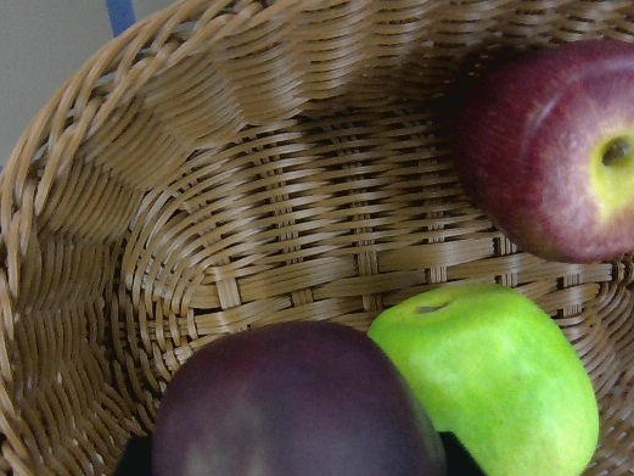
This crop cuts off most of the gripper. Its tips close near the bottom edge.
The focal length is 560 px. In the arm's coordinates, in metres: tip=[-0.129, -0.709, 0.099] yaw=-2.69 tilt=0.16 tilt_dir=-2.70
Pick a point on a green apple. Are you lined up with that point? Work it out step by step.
Green apple: at (501, 387)
Spot straight below the gripper: (242, 369)
Gap right in the picture ≈ 0.077 m
Gap up in the picture ≈ 0.009 m (measured in the arm's xy plane; from this camera angle, the point appears below the landing spot)
Picture right, in the arm's axes = (cos(yaw), sin(yaw)) = (cos(-2.69), sin(-2.69)) = (-0.900, -0.436)
Picture up, in the arm's axes = (-sin(yaw), cos(yaw)) = (0.436, -0.900)
Move = gap right · picture right + gap up · picture up = 0.077 · (-0.900, -0.436) + 0.009 · (0.436, -0.900) = (-0.065, -0.042) m
Goal = tip + move = (-0.129, -0.709) + (-0.065, -0.042) = (-0.194, -0.751) m
Distance to move = √((-0.065)² + (-0.042)²) = 0.077 m
Lined up (within 0.02 m)? 0.077 ≥ 0.02, so no
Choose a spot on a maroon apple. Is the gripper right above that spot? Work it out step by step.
Maroon apple: at (295, 436)
Spot straight below the gripper: (242, 369)
Gap right in the picture ≈ -0.006 m (measured in the arm's xy plane; from this camera angle, the point appears right of the landing spot)
Gap up in the picture ≈ 0.022 m (measured in the arm's xy plane; from this camera angle, the point appears below the landing spot)
Picture right, in the arm's axes = (cos(yaw), sin(yaw)) = (cos(-2.69), sin(-2.69)) = (-0.900, -0.436)
Picture up, in the arm's axes = (-sin(yaw), cos(yaw)) = (0.436, -0.900)
Move = gap right · picture right + gap up · picture up = -0.006 · (-0.900, -0.436) + 0.022 · (0.436, -0.900) = (0.015, -0.017) m
Goal = tip + move = (-0.129, -0.709) + (0.015, -0.017) = (-0.114, -0.726) m
Distance to move = √(0.015² + (-0.017)²) = 0.023 m
Lined up (within 0.02 m)? 0.023 ≥ 0.02, so no
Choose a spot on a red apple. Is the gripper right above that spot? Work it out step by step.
Red apple: at (549, 156)
Spot straight below the gripper: (242, 369)
Gap right in the picture ≈ 0.097 m
Gap up in the picture ≈ 0.086 m
Picture right, in the arm's axes = (cos(yaw), sin(yaw)) = (cos(-2.69), sin(-2.69)) = (-0.900, -0.436)
Picture up, in the arm's axes = (-sin(yaw), cos(yaw)) = (0.436, -0.900)
Move = gap right · picture right + gap up · picture up = 0.097 · (-0.900, -0.436) + 0.086 · (0.436, -0.900) = (-0.050, -0.120) m
Goal = tip + move = (-0.129, -0.709) + (-0.050, -0.120) = (-0.179, -0.829) m
Distance to move = √((-0.050)² + (-0.120)²) = 0.130 m
Lined up (within 0.02 m)? 0.130 ≥ 0.02, so no
